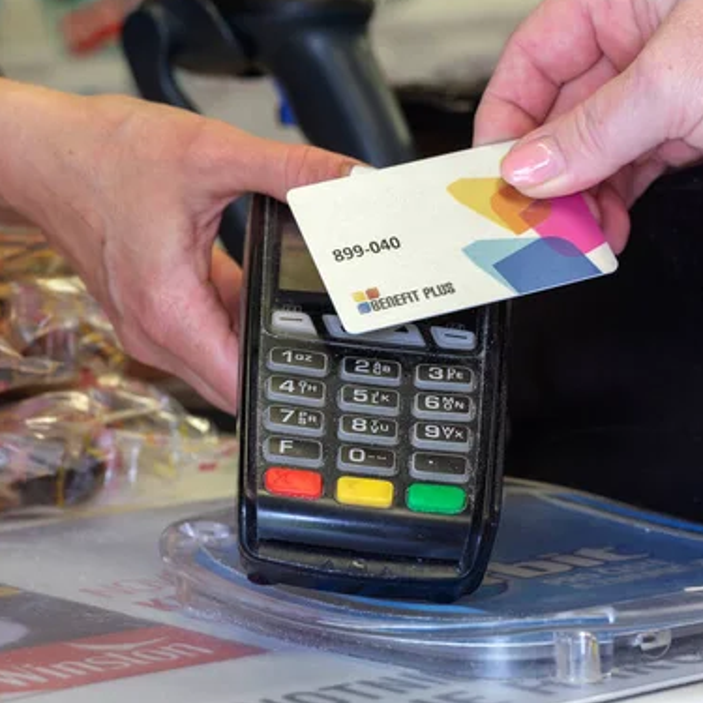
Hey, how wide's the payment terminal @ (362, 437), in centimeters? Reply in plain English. I'd say 8.8 cm.
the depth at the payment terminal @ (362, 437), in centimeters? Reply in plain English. The payment terminal @ (362, 437) sits about 72.3 cm away.
